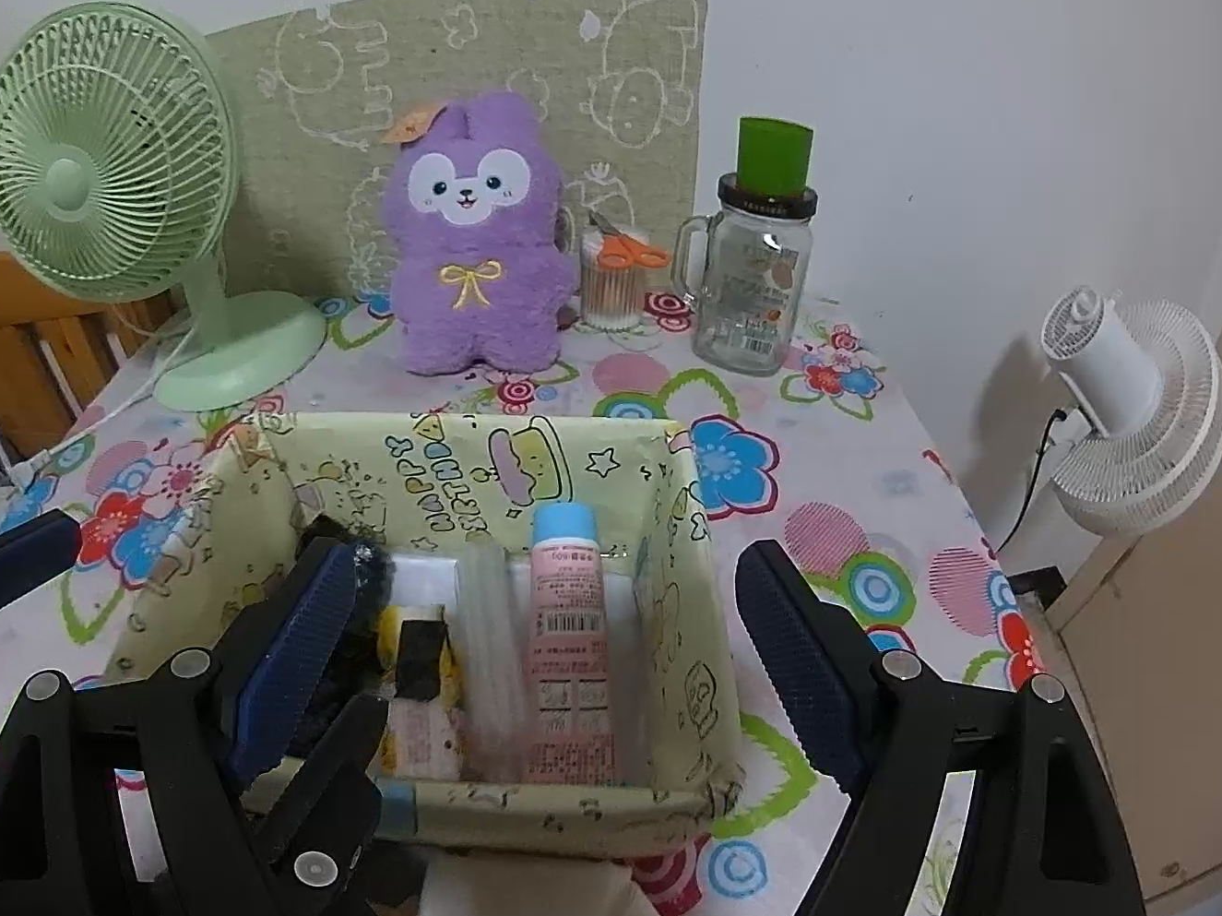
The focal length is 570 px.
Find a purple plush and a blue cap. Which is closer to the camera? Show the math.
Purple plush: pixel (471, 235), depth ~ 38.7 cm
Blue cap: pixel (564, 522), depth ~ 22.9 cm
Compare the depths: 22.9 < 38.7
Closer to the camera: blue cap
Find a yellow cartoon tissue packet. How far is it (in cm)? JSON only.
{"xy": [416, 650], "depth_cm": 19.1}
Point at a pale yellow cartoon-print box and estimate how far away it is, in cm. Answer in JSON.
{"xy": [457, 429], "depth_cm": 23.2}
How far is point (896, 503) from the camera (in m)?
0.31
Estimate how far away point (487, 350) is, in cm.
41.3
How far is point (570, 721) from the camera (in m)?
0.19
